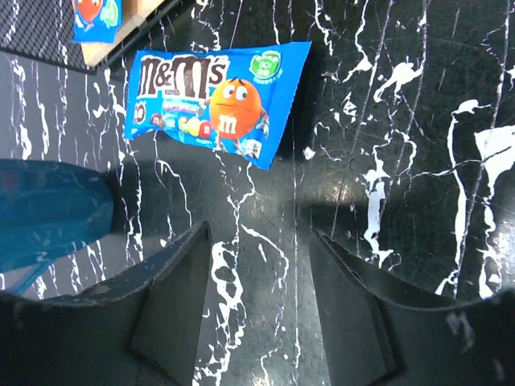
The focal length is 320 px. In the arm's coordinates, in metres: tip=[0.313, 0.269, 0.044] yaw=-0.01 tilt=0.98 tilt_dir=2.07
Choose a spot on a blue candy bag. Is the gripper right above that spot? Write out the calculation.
Blue candy bag: at (226, 100)
Where the gripper would land: (291, 228)
Offset right in the picture ≈ -0.026 m
Offset up in the picture ≈ 0.070 m
Picture right, in the arm's axes = (cos(yaw), sin(yaw)) = (cos(-0.01), sin(-0.01)) = (1.000, -0.010)
Picture up, in the arm's axes = (-sin(yaw), cos(yaw)) = (0.010, 1.000)
Move = offset right × picture right + offset up × picture up = -0.026 × (1.000, -0.010) + 0.070 × (0.010, 1.000) = (-0.025, 0.070) m
Goal = tip + move = (0.313, 0.269) + (-0.025, 0.070) = (0.288, 0.339) m
Length of the move = √((-0.025)² + 0.070²) = 0.074 m
Lined up (within 0.02 m)? 0.074 ≥ 0.02, so no
